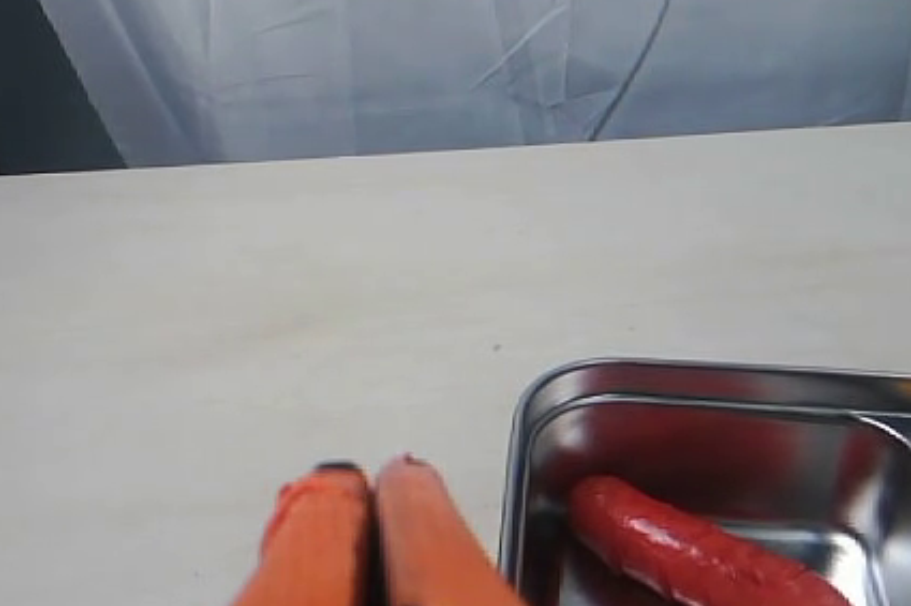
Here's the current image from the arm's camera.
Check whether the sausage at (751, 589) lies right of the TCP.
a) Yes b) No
a
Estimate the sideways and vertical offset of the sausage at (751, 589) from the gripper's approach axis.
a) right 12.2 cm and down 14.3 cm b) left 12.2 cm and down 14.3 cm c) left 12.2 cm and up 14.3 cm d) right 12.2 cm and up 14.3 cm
a
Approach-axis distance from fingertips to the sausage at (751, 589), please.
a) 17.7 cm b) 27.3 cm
a
